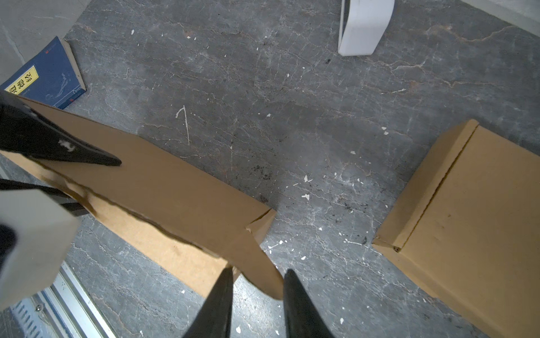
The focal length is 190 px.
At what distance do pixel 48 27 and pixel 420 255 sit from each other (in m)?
0.82

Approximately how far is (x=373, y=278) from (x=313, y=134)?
201 mm

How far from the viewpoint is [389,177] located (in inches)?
10.31

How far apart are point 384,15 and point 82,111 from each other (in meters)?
0.53

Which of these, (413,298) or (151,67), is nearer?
(413,298)

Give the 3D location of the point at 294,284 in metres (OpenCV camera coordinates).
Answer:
(0.015, 0.044, 0.078)

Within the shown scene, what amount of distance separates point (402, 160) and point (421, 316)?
7.23 inches

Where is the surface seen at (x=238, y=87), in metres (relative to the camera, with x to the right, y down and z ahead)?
(-0.032, -0.131, 0.323)

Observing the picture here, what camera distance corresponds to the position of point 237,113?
1.039 feet

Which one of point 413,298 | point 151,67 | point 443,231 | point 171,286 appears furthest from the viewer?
point 151,67

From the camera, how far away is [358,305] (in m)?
0.25

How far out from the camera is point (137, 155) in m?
0.22

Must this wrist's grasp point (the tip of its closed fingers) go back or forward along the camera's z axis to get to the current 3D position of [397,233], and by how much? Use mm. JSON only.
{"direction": "forward", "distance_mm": 114}

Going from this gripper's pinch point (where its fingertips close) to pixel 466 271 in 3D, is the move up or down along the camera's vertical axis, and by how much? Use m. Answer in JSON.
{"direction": "down", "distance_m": 0.045}

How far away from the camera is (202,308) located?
0.07 metres

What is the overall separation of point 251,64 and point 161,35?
0.20 meters

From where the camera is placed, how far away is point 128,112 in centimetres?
35.9

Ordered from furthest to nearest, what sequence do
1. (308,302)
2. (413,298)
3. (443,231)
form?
1. (413,298)
2. (443,231)
3. (308,302)

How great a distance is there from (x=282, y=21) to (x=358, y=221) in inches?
12.80

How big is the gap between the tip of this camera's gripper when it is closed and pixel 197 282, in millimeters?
53

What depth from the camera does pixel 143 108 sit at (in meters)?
0.35

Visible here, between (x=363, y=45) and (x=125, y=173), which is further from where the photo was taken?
(x=363, y=45)

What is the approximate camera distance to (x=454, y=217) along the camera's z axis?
0.649 feet

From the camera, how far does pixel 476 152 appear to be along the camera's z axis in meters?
0.20

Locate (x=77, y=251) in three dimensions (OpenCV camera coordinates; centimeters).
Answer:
(-32.2, 13.8, 33.9)

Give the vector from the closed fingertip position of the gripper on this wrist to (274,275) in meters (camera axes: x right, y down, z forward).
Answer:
(0.010, 0.005, 0.012)

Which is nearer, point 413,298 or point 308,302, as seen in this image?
point 308,302
